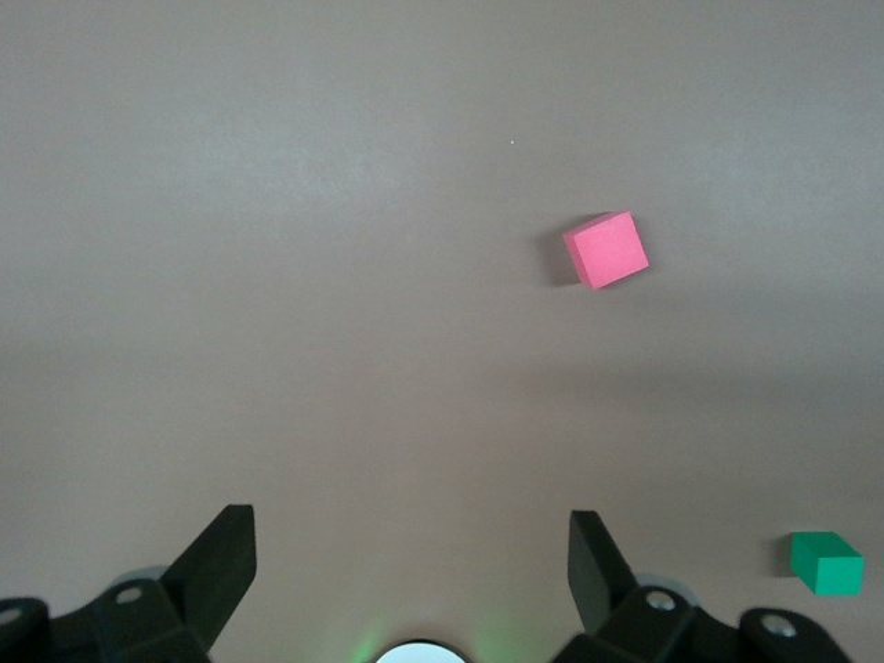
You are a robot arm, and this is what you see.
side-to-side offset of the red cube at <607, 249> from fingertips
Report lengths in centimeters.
Right by 16.9 centimeters
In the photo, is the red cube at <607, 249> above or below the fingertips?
Above
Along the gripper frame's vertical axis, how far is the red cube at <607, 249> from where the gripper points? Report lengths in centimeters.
Up by 11.7 centimeters
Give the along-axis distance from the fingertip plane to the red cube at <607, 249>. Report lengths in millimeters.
Approx. 378 millimeters
